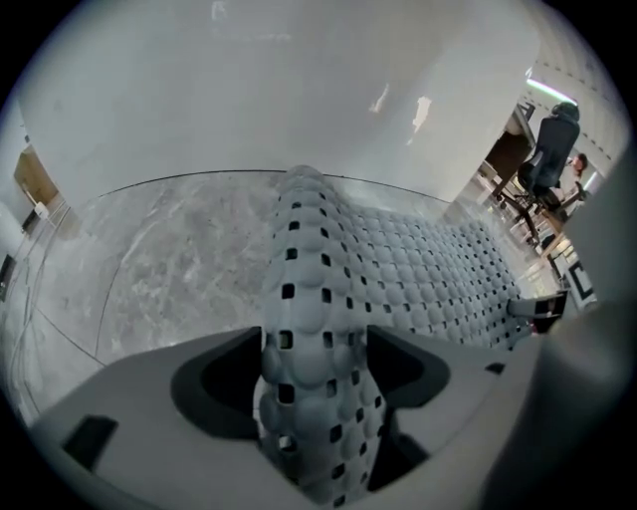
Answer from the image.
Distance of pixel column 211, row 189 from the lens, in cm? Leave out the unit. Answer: 21.3
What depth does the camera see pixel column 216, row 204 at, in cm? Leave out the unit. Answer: 19.6
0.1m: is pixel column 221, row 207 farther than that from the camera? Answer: Yep
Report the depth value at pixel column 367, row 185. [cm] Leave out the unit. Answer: 28.8
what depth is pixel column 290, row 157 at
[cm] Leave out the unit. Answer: 25.0
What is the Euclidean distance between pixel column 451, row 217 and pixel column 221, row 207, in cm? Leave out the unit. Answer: 50.0
